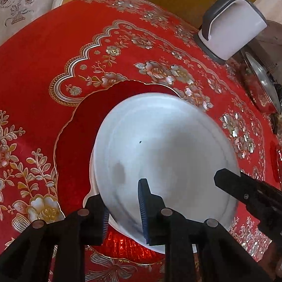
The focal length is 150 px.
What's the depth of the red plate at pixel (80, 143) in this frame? 124mm
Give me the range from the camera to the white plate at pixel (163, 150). 164mm
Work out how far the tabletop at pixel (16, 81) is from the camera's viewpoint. 152mm
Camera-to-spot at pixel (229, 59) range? 469mm
